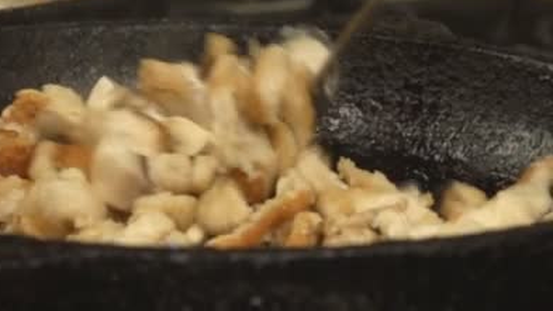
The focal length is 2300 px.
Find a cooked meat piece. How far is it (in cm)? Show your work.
Pixel: (265, 220)
Edges: (211, 246), (313, 193)
Size in the image = sqrt((313 - 211)**2 + (246 - 193)**2) = 115 px
Real size ~ 5.0 cm
Depth = focal length * real size / size in the image = 2300 * 5.0 / 115 = 100.0 cm
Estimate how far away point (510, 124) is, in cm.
113.5
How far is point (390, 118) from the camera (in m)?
1.17
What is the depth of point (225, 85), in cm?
108.9
